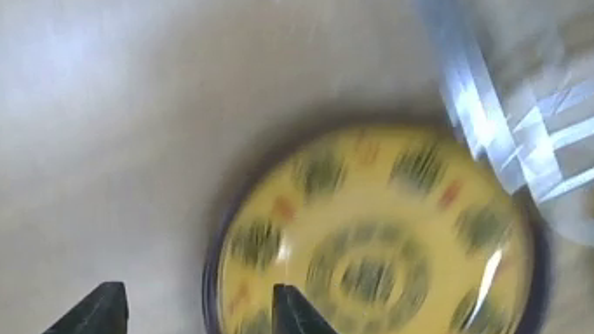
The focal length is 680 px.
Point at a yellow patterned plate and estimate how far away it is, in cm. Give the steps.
Pixel: (399, 233)
Edges: (208, 264), (546, 267)
Size in the image = √((546 − 208)² + (267 − 264)²) = 338 px
Physical size ≈ 15.5 cm
Distance = focal length × physical size / size in the image = 680 × 15.5 / 338 = 31.2 cm
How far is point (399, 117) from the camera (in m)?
0.293
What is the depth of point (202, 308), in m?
0.306
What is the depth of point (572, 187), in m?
0.305
